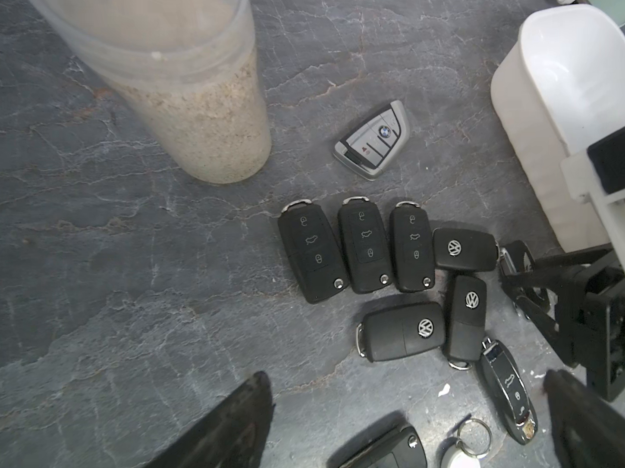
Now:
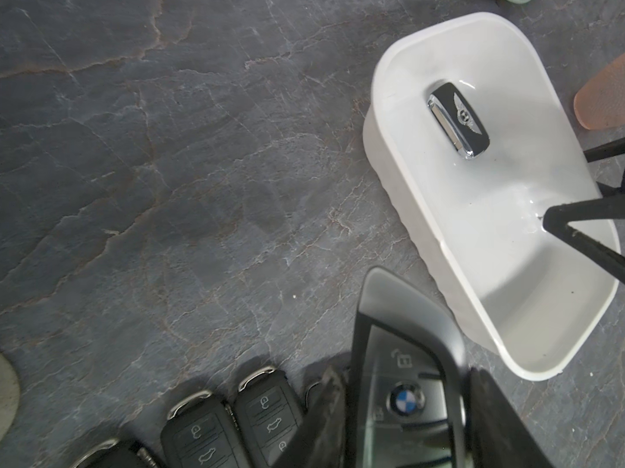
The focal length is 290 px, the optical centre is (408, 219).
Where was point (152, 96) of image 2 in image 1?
[367, 17]
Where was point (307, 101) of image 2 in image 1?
[454, 49]
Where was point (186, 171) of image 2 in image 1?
[378, 65]
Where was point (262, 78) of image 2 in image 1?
[428, 27]
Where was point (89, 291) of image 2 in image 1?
[314, 112]
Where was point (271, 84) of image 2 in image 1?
[434, 32]
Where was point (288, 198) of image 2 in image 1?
[433, 103]
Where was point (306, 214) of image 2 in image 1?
[442, 118]
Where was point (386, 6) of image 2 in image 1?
[511, 8]
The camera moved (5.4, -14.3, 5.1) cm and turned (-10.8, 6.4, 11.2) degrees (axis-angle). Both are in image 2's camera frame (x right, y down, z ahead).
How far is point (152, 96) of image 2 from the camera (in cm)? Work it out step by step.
Match in image 1: (367, 17)
Lens distortion: small, but non-square pixels can throw off triangulation
Estimated depth ≈ 18.1 cm
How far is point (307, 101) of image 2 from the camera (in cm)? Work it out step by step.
Match in image 1: (454, 49)
Lens distortion: small, but non-square pixels can throw off triangulation
Estimated depth ≈ 22.2 cm
